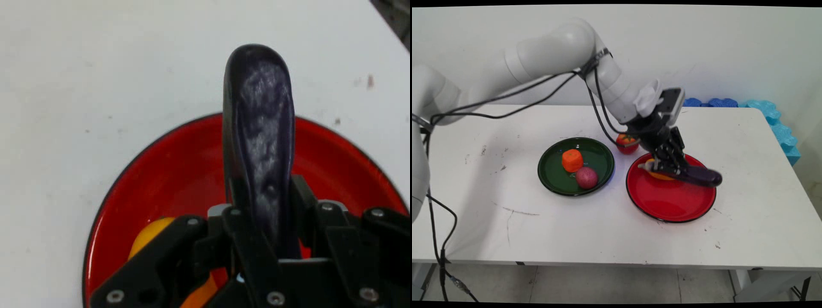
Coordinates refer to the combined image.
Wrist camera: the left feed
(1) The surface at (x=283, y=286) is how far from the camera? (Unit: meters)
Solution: 0.097m
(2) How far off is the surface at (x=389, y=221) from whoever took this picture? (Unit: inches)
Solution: 5.6in
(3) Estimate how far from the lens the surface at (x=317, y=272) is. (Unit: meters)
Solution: 0.113m
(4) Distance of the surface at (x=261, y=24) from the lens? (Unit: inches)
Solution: 14.5in
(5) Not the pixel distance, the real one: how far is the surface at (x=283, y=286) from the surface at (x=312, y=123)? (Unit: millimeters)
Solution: 216mm
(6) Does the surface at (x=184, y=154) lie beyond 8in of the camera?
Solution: yes
